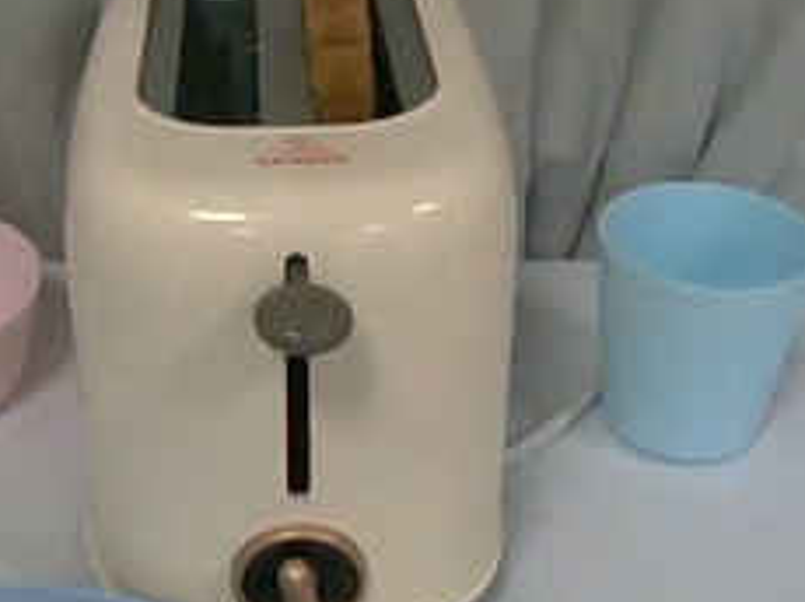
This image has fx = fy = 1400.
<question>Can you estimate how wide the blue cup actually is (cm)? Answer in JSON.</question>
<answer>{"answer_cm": 6.6}</answer>
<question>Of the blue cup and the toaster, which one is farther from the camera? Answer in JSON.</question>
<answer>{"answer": "blue cup"}</answer>
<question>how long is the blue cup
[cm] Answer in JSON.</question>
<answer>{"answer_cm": 10.2}</answer>
